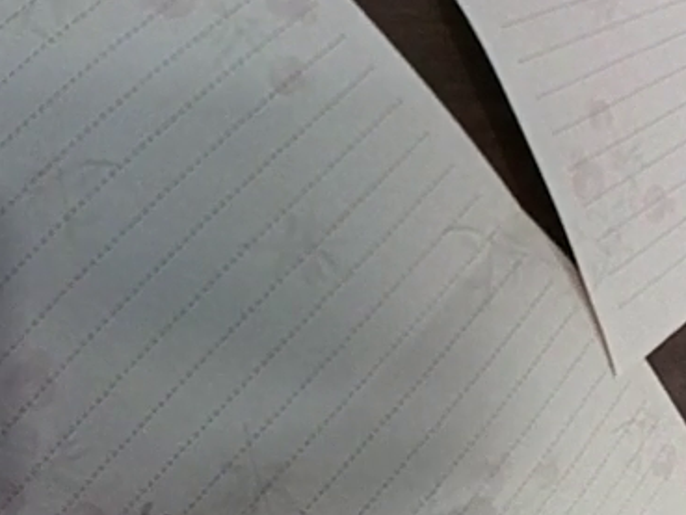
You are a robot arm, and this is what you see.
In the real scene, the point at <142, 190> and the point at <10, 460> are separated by 5.0cm, point to point.
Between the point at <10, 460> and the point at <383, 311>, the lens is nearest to the point at <10, 460>.
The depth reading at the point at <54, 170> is 9.3cm.
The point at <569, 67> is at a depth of 12.5cm.
